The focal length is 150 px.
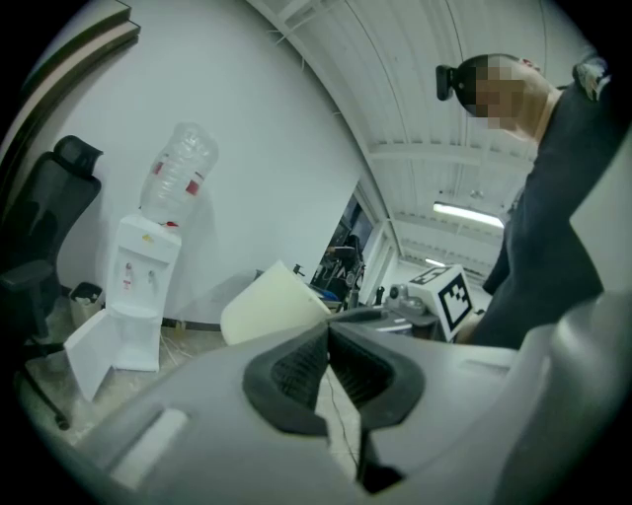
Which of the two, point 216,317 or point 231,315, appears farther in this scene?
point 216,317

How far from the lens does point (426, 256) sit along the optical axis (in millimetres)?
4140

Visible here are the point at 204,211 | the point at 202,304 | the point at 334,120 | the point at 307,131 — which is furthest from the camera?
the point at 334,120

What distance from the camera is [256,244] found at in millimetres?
1240

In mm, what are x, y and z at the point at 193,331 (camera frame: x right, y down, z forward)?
(-1076, 686, 929)

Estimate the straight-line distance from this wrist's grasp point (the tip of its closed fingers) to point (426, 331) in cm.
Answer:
10.9

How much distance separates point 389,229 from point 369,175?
6.691ft

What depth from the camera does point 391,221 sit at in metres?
3.499

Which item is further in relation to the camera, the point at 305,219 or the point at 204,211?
the point at 305,219

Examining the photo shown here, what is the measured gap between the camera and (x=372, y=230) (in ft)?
11.667

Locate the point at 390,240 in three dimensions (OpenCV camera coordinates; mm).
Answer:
(2119, -321, 4300)

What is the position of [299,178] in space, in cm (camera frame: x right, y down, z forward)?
(-21.1, -72.0, 137.8)

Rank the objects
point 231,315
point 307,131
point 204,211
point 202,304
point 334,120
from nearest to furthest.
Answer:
point 231,315 < point 204,211 < point 202,304 < point 307,131 < point 334,120

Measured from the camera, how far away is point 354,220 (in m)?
2.858

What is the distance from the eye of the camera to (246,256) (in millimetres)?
1200

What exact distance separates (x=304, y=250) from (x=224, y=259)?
86.6 centimetres

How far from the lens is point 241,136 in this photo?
876mm

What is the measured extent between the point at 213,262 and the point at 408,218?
3.653 meters

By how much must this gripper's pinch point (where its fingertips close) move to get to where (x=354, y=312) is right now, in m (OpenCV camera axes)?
(0.038, 0.033, 0.088)

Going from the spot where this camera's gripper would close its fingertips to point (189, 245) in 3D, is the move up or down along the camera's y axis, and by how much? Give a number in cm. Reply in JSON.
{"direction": "up", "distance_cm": 9.2}

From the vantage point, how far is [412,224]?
10.057 feet

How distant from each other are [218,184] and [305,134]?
0.970 m

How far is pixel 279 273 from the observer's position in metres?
0.135

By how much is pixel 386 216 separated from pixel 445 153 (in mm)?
2159

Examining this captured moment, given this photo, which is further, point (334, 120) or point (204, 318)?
point (334, 120)

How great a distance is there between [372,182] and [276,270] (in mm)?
2776

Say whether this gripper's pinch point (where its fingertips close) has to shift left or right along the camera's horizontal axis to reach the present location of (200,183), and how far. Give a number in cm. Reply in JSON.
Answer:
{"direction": "left", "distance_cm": 59.2}
